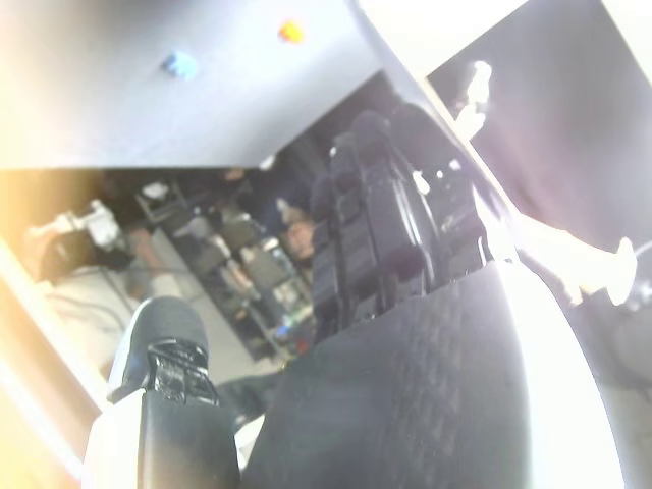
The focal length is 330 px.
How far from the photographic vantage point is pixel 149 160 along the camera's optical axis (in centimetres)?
48.1

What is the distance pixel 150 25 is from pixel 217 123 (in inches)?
8.92

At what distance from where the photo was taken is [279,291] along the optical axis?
2325 millimetres

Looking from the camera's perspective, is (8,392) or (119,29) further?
(8,392)

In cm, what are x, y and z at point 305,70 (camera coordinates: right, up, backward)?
(-6.8, 29.4, -52.0)

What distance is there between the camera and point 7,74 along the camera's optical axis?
0.790 feet

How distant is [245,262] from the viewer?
7.652 ft

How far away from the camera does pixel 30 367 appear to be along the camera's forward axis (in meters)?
0.435

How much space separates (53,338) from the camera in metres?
0.473

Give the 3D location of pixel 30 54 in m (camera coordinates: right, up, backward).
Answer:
(-0.235, 0.152, -0.238)

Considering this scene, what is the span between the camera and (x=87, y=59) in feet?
0.896

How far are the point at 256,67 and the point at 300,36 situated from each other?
0.225 feet

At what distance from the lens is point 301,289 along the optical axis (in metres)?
2.330

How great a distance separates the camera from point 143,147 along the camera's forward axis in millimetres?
442

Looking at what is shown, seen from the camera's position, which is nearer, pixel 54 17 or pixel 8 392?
pixel 54 17

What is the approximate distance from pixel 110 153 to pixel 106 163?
0.021 metres

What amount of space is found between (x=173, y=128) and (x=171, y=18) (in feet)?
0.585

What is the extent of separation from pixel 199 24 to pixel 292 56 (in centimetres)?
17.5

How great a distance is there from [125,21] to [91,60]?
46 millimetres

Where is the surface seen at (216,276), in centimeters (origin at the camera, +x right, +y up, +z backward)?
(-94.3, -11.8, -239.2)
